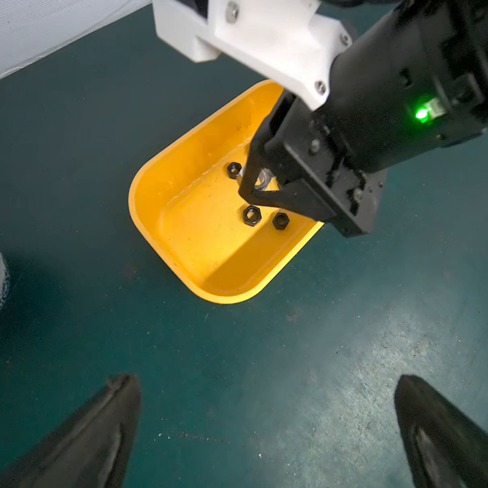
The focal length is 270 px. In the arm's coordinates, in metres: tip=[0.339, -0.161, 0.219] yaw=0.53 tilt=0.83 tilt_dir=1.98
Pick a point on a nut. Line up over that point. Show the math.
Nut: pixel (252, 214)
Going straight down, the gripper lands at: (242, 358)
Gap right in the picture ≈ 0.007 m
Gap up in the picture ≈ 0.151 m
Picture right, in the arm's axes = (cos(yaw), sin(yaw)) = (cos(0.53), sin(0.53)) = (0.863, 0.506)
Picture up, in the arm's axes = (-sin(yaw), cos(yaw)) = (-0.506, 0.863)
Move = gap right * picture right + gap up * picture up = 0.007 * (0.863, 0.506) + 0.151 * (-0.506, 0.863) = (-0.070, 0.134) m
Target = tip + move = (0.339, -0.161) + (-0.070, 0.134) = (0.269, -0.027) m
Length of the move = sqrt((-0.070)^2 + 0.134^2) = 0.151 m
Lined up to begin with (within 0.02 m)? 0.151 >= 0.02, so no
